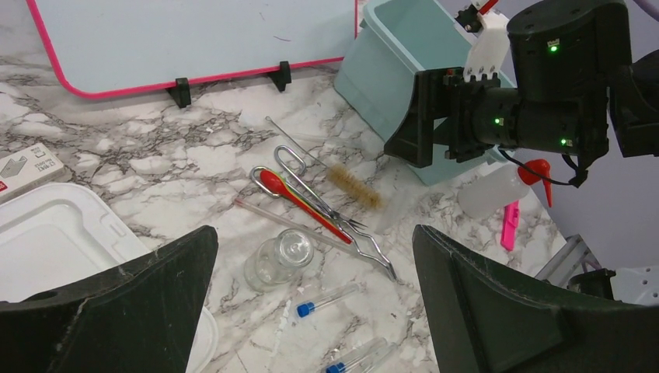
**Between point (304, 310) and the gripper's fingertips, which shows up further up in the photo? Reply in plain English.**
In the photo, the gripper's fingertips appear further up.

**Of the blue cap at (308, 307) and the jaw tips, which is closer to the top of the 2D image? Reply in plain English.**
The jaw tips are closer to the top edge than the blue cap at (308, 307).

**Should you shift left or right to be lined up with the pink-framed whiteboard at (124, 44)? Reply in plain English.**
Horizontally, the pink-framed whiteboard at (124, 44) is offset from the gripper to the left.

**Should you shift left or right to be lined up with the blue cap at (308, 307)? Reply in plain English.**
Horizontally, the blue cap at (308, 307) is offset from the gripper to the left.

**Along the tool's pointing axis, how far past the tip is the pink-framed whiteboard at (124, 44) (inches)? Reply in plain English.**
Along the gripper's pointing direction, the pink-framed whiteboard at (124, 44) lies ahead of the fingertips by 10.1 in.

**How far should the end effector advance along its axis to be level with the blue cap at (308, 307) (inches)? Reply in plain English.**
The approach-axis offset between the TCP and the blue cap at (308, 307) is 2.3 in.

